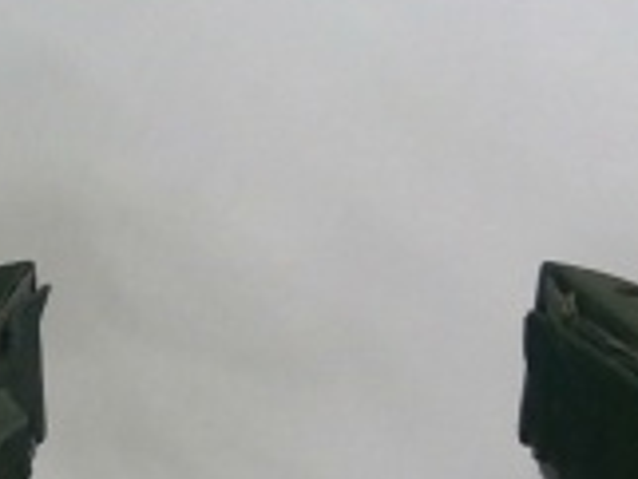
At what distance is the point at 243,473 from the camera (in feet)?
0.828

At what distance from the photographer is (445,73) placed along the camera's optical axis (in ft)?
1.089

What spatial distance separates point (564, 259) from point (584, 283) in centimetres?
18.8

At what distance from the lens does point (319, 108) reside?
1.082ft

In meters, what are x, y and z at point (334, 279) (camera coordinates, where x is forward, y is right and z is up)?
(0.286, 0.004, -0.013)

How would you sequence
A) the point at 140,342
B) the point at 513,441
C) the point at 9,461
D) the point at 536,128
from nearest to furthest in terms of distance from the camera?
1. the point at 9,461
2. the point at 513,441
3. the point at 140,342
4. the point at 536,128

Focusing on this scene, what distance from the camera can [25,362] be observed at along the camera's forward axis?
0.090 meters

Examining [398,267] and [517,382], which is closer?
[517,382]

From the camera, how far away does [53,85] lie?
1.168ft

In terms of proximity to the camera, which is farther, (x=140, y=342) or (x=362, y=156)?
(x=362, y=156)

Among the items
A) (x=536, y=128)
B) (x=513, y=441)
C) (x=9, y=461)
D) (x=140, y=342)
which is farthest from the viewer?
(x=536, y=128)

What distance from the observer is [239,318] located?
28.2cm

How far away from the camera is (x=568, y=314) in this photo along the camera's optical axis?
0.098m

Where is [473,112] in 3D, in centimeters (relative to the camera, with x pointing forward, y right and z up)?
(32.0, 5.4, 4.5)

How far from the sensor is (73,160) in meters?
0.331

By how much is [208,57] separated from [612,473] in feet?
0.956

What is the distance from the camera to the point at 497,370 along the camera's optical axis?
0.862 feet

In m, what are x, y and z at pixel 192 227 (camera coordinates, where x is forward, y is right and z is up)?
(0.305, -0.046, 0.004)

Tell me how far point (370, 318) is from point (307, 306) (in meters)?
0.021

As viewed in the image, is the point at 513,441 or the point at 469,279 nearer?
the point at 513,441

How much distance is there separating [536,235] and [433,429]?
0.075 m

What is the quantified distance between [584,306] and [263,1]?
11.65 inches

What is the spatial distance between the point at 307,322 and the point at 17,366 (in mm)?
193
